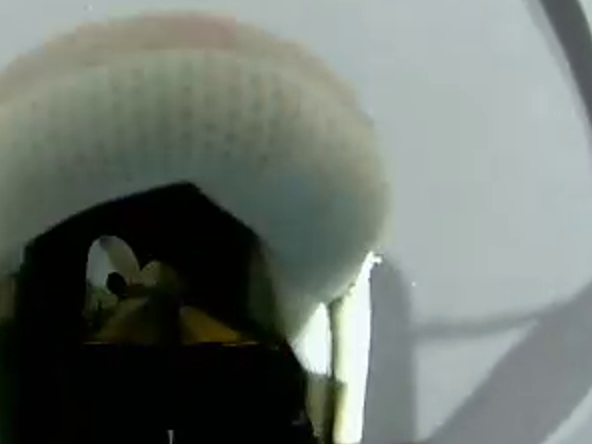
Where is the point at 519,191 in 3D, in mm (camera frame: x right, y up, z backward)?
(132, 12, -224)

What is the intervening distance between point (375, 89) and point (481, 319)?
129 mm

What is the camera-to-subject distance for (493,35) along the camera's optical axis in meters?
0.228

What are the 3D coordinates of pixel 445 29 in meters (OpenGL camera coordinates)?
(0.088, 0.100, -0.207)

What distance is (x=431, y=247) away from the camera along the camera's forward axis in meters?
0.190

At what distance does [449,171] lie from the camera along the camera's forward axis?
0.650ft

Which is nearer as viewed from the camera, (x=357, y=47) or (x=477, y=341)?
(x=357, y=47)

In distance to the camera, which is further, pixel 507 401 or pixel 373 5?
pixel 507 401

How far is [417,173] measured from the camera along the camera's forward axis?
189mm

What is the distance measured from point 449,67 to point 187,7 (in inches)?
5.46

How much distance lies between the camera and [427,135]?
0.193 meters

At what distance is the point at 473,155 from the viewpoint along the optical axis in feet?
0.679

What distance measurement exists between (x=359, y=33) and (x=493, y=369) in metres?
0.190

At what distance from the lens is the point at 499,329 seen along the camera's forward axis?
212mm

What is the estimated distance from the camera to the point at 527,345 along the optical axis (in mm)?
225

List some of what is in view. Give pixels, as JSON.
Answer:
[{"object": "heel collar", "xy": [163, 139]}]

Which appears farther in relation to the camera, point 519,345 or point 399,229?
point 519,345

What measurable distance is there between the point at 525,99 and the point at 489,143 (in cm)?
5.7
